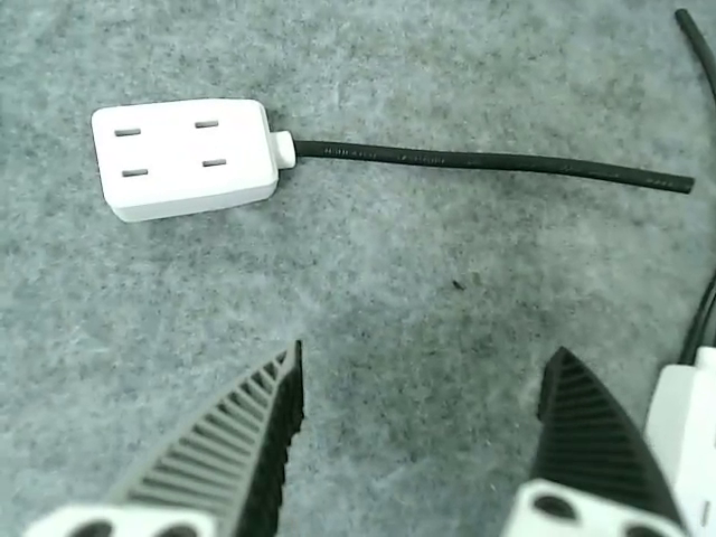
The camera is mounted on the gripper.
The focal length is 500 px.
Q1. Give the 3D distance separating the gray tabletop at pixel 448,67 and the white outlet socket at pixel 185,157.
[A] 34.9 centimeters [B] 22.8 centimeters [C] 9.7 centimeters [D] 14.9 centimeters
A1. [C]

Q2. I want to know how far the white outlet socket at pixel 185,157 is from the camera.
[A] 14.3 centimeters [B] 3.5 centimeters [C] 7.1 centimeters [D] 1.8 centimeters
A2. [A]

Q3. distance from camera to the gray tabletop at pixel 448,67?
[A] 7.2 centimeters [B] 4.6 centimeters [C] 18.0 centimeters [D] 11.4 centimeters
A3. [C]

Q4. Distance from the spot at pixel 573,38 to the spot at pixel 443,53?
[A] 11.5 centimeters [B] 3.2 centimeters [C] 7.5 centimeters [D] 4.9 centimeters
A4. [D]

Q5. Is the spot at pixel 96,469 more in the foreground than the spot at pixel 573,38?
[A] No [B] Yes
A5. [B]

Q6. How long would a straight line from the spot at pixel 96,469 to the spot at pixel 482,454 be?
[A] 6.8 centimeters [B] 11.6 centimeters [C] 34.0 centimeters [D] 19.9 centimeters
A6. [B]

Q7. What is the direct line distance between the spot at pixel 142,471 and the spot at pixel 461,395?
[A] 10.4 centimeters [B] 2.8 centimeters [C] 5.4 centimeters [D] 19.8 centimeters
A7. [A]

